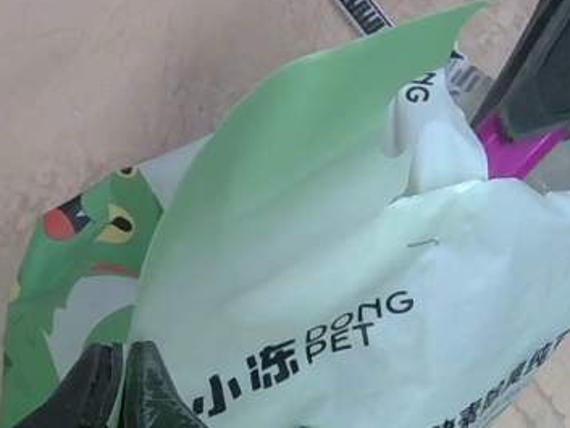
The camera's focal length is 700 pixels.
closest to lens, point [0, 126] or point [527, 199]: point [527, 199]
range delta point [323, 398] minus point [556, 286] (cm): -3.5
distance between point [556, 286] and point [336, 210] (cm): 9.4
